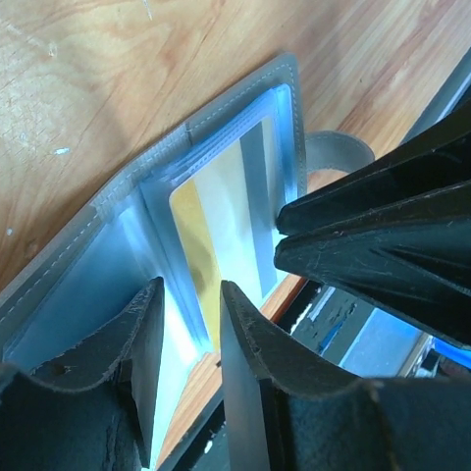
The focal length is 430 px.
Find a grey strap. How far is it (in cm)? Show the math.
Location: (339, 151)
Edge pixels: (340, 131), (340, 170)
Span in pixels = 170 - 131 = 39 px
True span ≈ 1.9 cm
Depth = focal length * true span / span in pixels = 430 * 1.9 / 39 = 20.9 cm
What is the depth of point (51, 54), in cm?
10.1
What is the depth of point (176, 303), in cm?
16.4
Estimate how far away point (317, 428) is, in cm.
4.6
